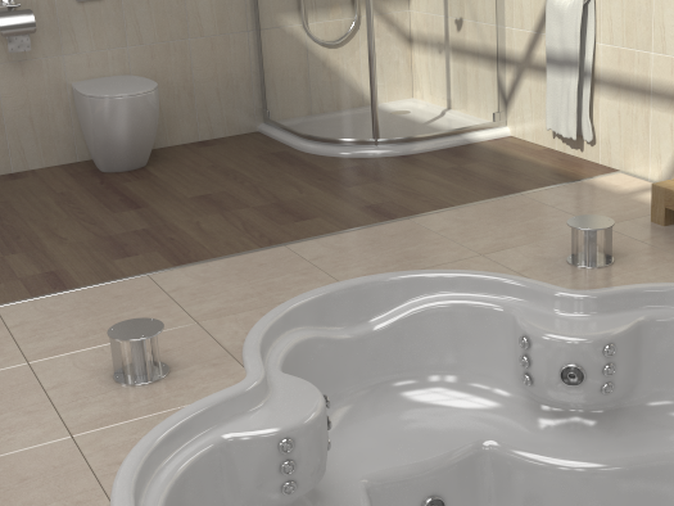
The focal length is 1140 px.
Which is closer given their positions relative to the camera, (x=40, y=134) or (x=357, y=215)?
(x=357, y=215)

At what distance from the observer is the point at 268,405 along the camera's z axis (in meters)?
2.95

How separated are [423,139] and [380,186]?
1.93ft

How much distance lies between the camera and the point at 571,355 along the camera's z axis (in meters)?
3.25

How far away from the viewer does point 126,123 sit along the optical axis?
489 centimetres

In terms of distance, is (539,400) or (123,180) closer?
(539,400)

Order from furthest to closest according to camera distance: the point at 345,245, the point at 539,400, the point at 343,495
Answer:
the point at 345,245 → the point at 539,400 → the point at 343,495

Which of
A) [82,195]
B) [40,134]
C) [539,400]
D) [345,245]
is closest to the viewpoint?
[539,400]

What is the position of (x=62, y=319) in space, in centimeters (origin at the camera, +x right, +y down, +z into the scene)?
(-84, 20, 347)

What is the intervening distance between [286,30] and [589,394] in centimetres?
258

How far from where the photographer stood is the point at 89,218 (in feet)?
14.6

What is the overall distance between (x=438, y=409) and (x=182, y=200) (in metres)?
1.55

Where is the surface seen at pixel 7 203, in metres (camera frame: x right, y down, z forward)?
(-1.37, -0.21, 4.74)

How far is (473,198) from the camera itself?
4.39 m

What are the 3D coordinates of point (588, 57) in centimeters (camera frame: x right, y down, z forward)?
(102, -80, 462)

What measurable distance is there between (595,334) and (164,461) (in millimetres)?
1289

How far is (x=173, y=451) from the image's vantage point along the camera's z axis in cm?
273

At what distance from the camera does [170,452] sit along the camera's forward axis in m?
2.72

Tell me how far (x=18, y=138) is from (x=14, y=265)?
1.36 m

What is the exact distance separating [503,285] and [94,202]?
1.93 meters

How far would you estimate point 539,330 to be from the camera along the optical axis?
3295 mm

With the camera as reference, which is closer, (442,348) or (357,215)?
(442,348)

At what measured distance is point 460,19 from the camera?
5.04 metres
